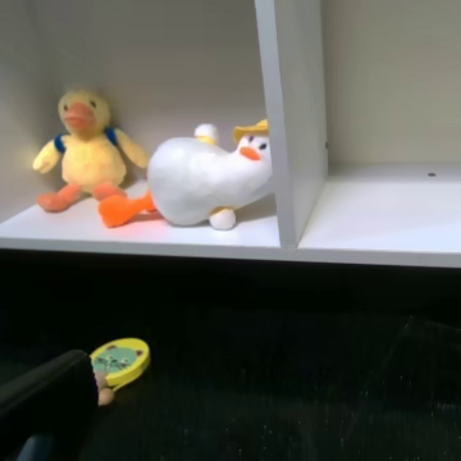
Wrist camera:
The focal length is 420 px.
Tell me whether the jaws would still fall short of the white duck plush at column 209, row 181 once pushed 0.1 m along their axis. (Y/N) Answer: Y
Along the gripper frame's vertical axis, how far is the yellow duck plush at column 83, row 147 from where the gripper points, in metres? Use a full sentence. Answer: The gripper's vertical error to the yellow duck plush at column 83, row 147, expressed in its own frame, is 0.053 m down.
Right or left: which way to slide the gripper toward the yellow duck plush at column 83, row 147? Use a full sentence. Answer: In this image, the yellow duck plush at column 83, row 147 sits on the gripper's left.
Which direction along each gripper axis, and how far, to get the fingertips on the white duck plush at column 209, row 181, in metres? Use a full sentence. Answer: In the gripper's frame, the offset from the fingertips to the white duck plush at column 209, row 181 is 0.072 m to the left, 0.046 m down and 0.237 m forward.
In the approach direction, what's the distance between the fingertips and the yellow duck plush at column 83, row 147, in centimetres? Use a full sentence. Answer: Measured along the approach axis, the fingertips are short of the yellow duck plush at column 83, row 147 by 34.8 cm.
